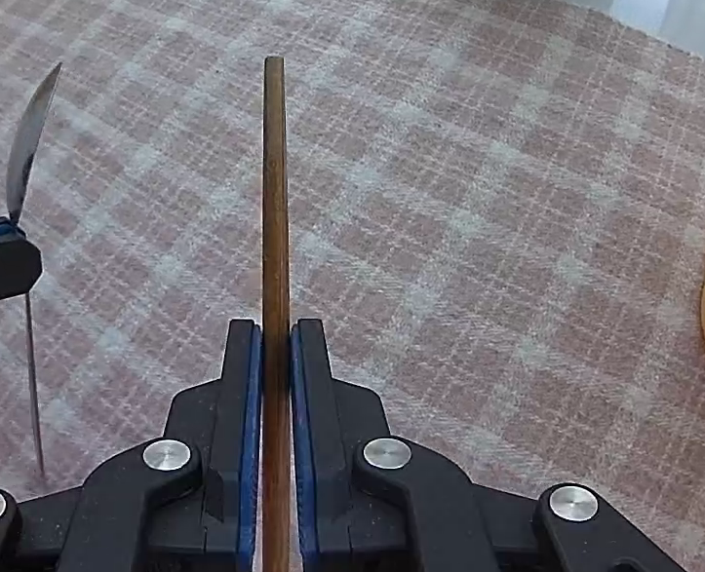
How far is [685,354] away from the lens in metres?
0.213

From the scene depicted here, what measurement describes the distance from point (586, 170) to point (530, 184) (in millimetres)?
28

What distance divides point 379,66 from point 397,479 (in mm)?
237

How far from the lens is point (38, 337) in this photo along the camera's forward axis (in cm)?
23.7

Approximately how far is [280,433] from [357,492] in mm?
45

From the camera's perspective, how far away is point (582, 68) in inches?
10.50

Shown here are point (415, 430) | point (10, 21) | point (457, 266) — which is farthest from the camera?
point (10, 21)

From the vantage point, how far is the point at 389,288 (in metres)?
0.235

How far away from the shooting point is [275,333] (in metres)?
0.123

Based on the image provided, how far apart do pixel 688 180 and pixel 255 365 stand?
223mm

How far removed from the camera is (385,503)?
0.266 feet

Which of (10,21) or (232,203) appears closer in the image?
(232,203)

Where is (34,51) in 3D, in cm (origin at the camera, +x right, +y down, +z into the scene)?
(-19.2, -13.8, 30.6)

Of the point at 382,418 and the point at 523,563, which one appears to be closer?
the point at 523,563

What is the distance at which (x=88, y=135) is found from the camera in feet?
0.908

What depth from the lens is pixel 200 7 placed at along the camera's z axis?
1.001ft

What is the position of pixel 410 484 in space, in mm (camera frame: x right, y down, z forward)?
(8, 27, 79)

